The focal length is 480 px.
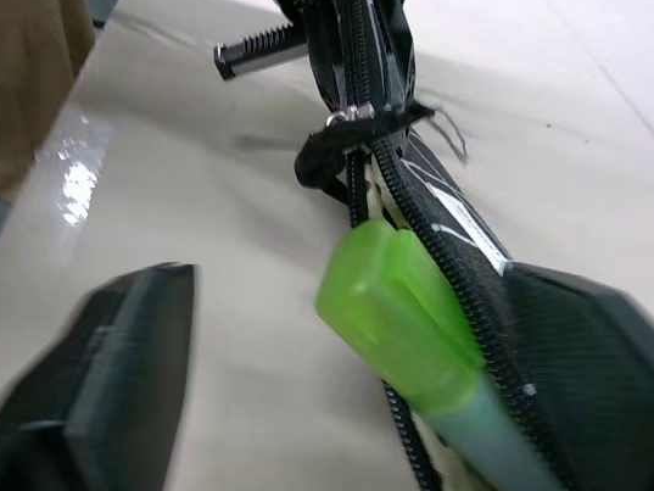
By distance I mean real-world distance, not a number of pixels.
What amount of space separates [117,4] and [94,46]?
5.8 centimetres

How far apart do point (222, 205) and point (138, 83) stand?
0.107 m

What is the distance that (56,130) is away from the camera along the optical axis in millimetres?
231

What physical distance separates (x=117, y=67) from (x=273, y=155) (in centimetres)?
11.5

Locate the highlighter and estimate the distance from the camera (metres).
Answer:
(402, 313), 0.081 metres

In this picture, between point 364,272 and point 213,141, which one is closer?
point 364,272

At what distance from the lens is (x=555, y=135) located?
34.0cm

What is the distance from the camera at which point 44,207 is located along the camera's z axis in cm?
20.3

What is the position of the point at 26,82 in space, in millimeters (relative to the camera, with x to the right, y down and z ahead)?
(-364, -198, 542)

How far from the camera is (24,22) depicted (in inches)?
19.46

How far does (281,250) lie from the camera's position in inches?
8.65

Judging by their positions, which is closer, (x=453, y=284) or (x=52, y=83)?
(x=453, y=284)

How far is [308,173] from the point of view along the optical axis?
0.122 metres

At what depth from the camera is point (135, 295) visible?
0.072 metres

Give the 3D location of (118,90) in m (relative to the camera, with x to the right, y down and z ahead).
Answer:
(-0.120, -0.089, 0.264)

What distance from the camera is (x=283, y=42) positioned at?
0.193 m

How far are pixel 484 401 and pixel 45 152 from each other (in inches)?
8.90
